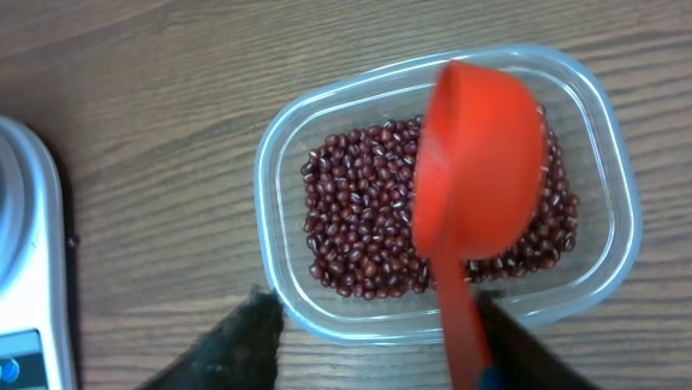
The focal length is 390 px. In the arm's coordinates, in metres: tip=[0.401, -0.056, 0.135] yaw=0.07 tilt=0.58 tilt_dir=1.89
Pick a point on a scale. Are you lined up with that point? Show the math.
Scale: at (34, 325)
Spot straight below the gripper: (412, 269)
Gap right in the image ≈ -0.249 m
Gap up in the image ≈ -0.045 m
Image right, in the arm's axes = (cos(yaw), sin(yaw)) = (cos(0.07), sin(0.07)) = (0.998, 0.070)
Image up, in the arm's axes = (-sin(yaw), cos(yaw)) = (-0.070, 0.998)
Move = gap right × image right + gap up × image up = -0.249 × (0.998, 0.070) + (-0.045) × (-0.070, 0.998) = (-0.245, -0.062) m
Goal = tip + move = (0.401, -0.056) + (-0.245, -0.062) = (0.156, -0.118) m
Length of the move = √((-0.245)² + (-0.062)²) = 0.253 m
Lined up (within 0.02 m)? 0.253 ≥ 0.02, so no
